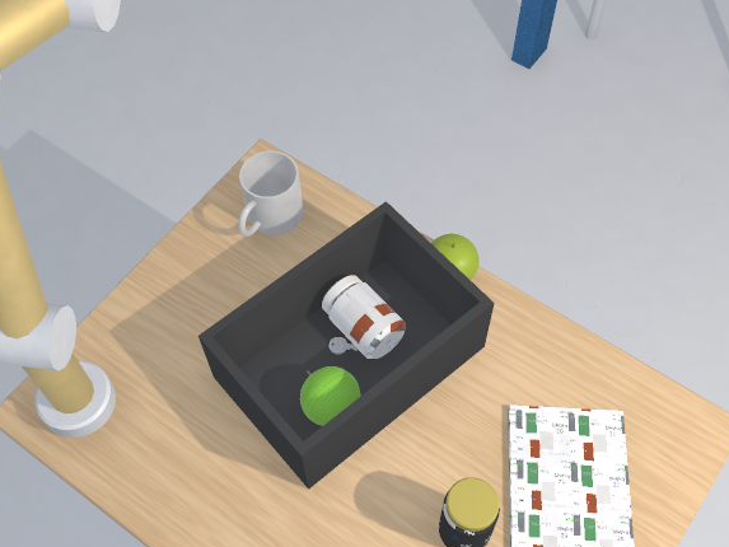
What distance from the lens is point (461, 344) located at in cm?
115.0

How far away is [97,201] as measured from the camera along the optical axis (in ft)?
6.916

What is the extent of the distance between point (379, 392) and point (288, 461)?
0.515 ft

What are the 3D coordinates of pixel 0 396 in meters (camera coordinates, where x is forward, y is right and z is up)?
(1.863, -0.739, -0.249)

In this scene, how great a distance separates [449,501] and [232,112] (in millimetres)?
1444

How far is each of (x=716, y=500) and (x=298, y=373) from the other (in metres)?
0.960

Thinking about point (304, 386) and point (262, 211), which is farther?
point (262, 211)

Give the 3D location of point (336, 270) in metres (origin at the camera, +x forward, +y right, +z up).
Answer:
(1.217, -0.037, 0.004)

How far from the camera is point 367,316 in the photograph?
1176 mm

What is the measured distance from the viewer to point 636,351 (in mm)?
1896

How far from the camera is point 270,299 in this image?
1146mm

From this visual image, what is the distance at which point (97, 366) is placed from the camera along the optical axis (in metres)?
1.186

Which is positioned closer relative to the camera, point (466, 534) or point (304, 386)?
point (466, 534)

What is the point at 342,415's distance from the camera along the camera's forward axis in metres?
1.054

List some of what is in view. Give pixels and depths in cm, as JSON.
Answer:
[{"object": "jar", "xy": [363, 317], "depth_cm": 117.7}, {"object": "book", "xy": [569, 494], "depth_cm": 111.5}, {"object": "mug", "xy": [269, 182], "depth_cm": 134.7}]

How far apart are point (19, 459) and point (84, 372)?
2.529 feet

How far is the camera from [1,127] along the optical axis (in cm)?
222.3
